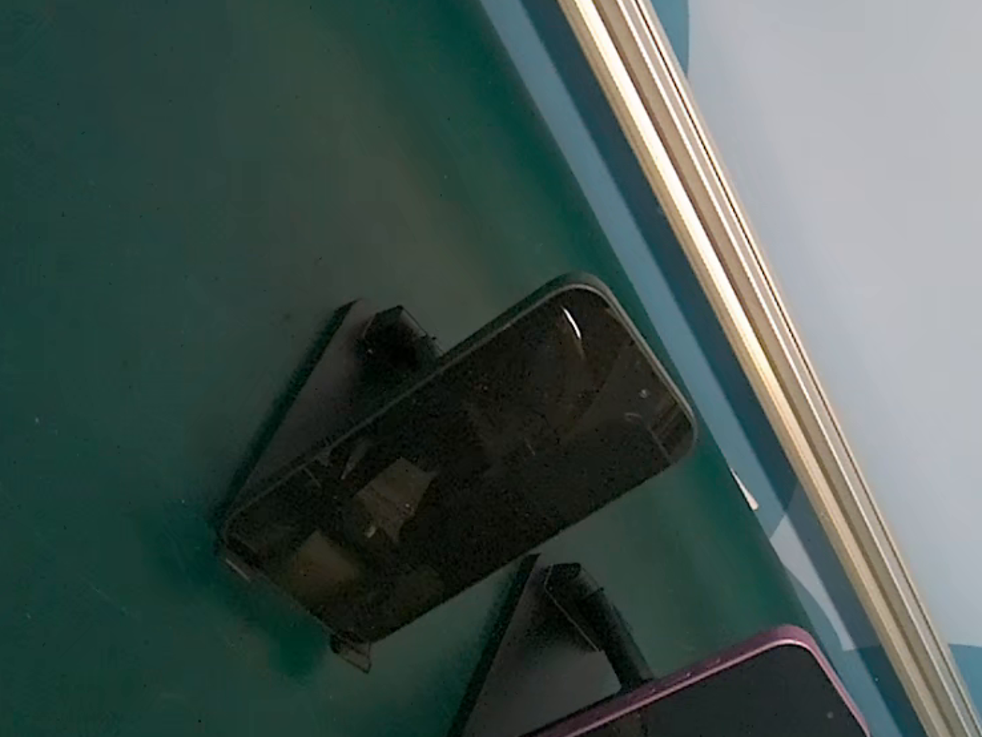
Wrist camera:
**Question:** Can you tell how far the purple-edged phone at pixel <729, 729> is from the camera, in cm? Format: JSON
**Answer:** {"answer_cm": 32.2}

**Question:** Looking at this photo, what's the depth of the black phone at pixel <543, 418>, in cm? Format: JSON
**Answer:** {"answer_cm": 26.7}

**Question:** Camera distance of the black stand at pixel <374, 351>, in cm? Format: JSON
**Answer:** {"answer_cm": 36.4}

